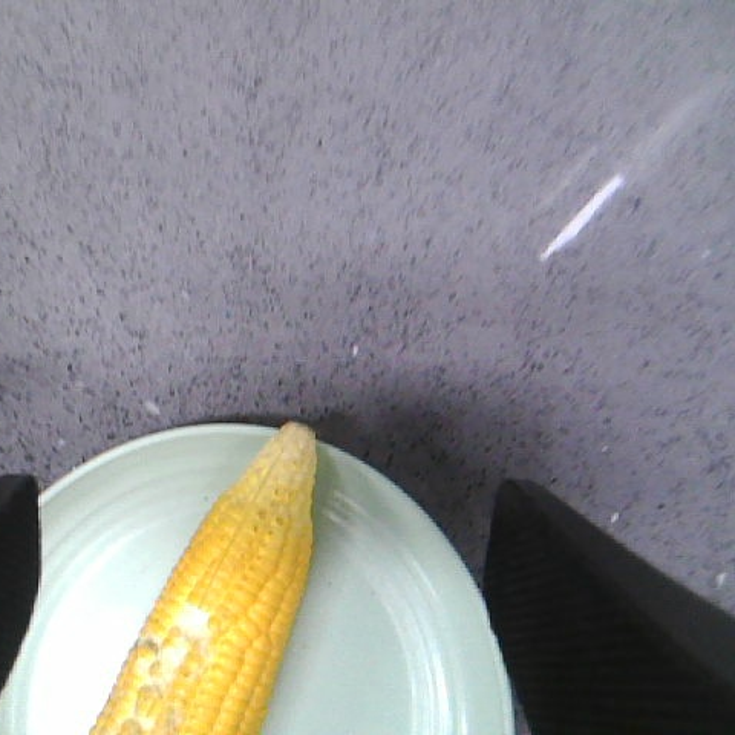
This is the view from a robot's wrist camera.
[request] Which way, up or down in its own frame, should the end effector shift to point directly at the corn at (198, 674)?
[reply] down
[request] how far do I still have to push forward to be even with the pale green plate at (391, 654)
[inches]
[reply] approximately 4.5 in
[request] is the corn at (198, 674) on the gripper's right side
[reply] no
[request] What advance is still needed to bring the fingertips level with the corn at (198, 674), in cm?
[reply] approximately 8.8 cm
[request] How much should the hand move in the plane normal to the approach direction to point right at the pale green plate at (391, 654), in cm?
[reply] 4.4 cm to the right; 13.0 cm down
